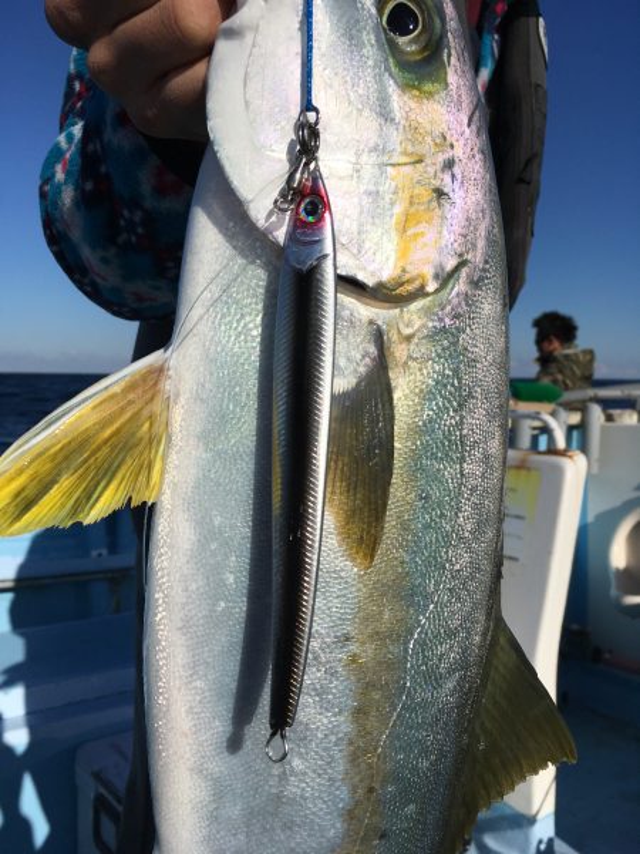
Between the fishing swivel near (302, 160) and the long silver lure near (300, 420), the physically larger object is the long silver lure.
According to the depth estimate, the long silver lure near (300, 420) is 38cm from the camera.
